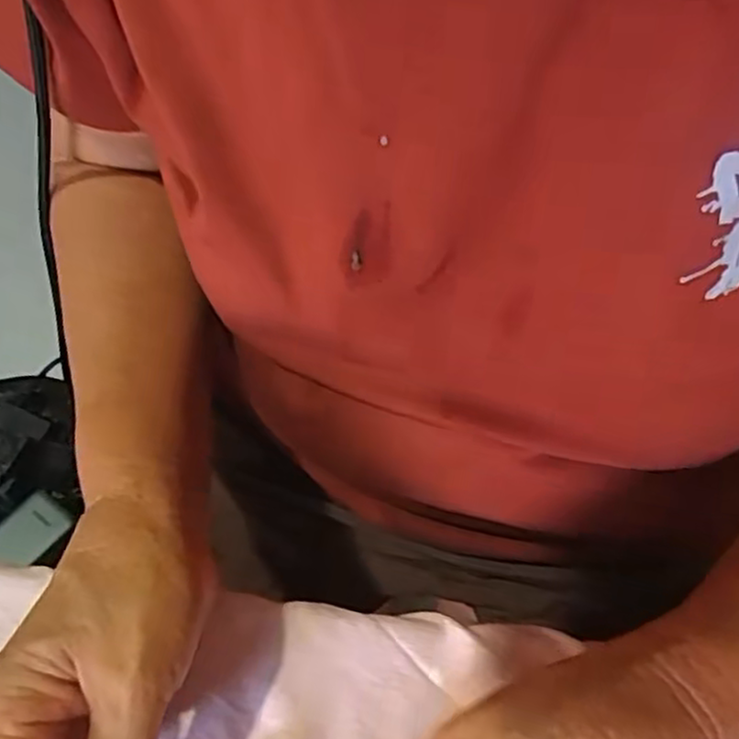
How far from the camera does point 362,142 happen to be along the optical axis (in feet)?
0.745

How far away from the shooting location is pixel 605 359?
253 millimetres

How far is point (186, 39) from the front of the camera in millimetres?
241

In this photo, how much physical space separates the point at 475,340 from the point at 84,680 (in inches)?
6.93

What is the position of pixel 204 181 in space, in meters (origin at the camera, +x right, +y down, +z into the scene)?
(-0.058, -0.065, 0.257)

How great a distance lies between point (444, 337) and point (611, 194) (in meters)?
0.081

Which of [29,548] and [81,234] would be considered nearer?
[81,234]

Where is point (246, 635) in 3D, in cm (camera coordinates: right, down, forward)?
(-5.3, 11.5, 30.0)

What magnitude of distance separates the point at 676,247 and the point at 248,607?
217 mm

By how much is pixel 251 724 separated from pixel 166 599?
0.282ft

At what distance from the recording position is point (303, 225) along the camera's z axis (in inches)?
9.96

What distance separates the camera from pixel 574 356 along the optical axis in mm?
256

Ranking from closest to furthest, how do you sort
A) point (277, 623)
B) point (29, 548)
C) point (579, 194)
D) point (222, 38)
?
point (579, 194) → point (222, 38) → point (277, 623) → point (29, 548)

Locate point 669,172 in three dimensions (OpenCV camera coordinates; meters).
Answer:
(0.081, -0.052, 0.200)

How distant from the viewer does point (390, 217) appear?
24.2 cm

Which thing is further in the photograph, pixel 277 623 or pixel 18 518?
pixel 18 518

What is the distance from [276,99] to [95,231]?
15.9 centimetres

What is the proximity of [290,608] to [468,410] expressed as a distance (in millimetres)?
115

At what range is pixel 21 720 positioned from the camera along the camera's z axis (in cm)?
21.7

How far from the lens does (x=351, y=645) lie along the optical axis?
302mm

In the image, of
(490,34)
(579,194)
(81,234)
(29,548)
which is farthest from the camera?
(29,548)

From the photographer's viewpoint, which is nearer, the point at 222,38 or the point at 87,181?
the point at 222,38

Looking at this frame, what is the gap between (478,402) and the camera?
289 millimetres
